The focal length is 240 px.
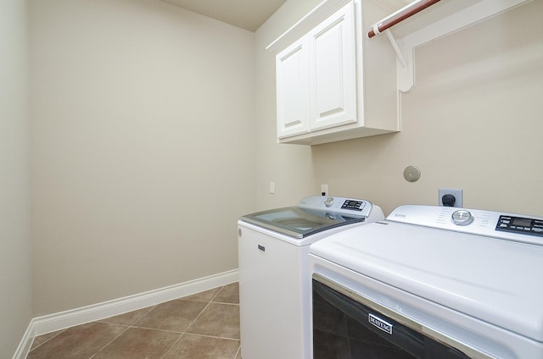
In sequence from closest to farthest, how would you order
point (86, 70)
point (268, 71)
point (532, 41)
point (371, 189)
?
point (532, 41) < point (371, 189) < point (86, 70) < point (268, 71)

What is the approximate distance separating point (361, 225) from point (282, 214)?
0.53m

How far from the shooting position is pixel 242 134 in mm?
2758

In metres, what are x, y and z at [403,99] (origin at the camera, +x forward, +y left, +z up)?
(1.35, -0.75, 0.46)

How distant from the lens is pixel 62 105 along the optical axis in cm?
190

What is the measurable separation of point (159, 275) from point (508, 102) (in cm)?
276

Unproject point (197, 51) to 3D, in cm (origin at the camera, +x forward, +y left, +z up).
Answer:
(248, 77, 134)

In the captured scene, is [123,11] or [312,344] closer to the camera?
[312,344]

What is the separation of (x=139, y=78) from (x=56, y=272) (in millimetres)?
1770

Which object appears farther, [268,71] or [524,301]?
[268,71]

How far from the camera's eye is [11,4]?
1.47m

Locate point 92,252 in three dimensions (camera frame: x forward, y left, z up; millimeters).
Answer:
(2020, 1521, -622)

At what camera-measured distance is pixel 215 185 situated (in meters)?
2.61

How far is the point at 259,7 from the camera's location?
2.37 m

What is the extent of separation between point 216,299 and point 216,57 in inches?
99.5

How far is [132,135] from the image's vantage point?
2174 millimetres

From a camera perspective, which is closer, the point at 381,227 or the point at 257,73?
the point at 381,227

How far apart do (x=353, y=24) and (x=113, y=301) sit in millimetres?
2736

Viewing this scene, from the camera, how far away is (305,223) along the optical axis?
129 cm

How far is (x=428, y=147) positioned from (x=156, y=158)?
2.19 metres

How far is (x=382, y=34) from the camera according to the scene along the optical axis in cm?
128

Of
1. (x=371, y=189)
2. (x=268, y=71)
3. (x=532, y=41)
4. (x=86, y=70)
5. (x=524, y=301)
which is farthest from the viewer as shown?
(x=268, y=71)

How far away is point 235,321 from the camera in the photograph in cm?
197
